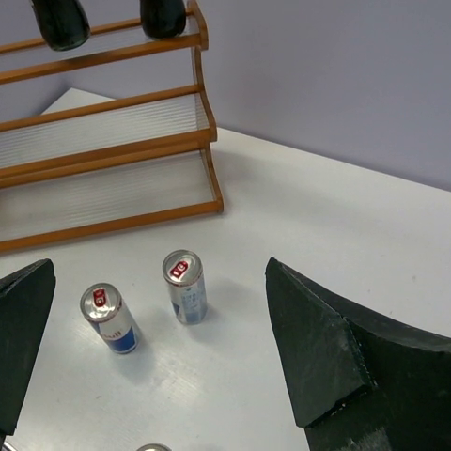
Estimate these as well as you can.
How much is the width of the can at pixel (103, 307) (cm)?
Just about 4.8 centimetres.

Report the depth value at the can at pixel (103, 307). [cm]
Roughly 45.6 centimetres.

